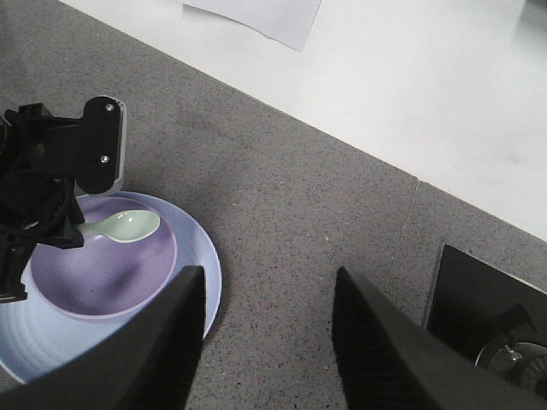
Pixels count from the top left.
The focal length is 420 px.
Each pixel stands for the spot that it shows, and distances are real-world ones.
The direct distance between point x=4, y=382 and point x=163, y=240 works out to 18 cm.
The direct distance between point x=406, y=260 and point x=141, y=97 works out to 44 cm.
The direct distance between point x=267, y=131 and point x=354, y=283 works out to 56 cm.
